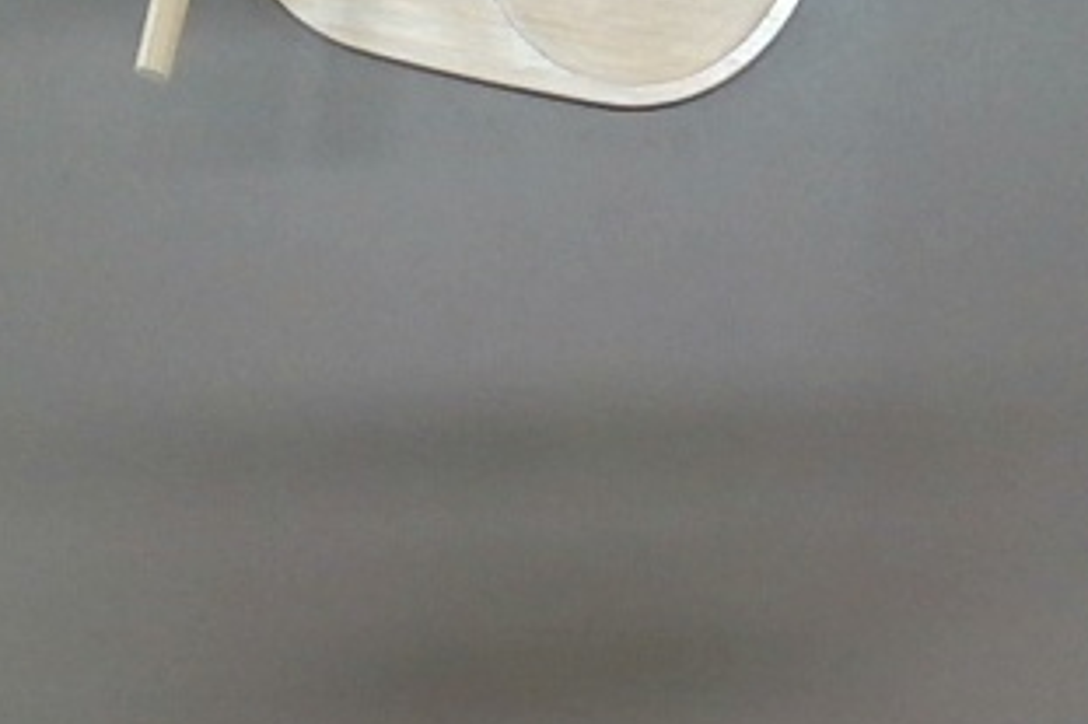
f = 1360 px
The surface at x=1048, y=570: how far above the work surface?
0.0 centimeters

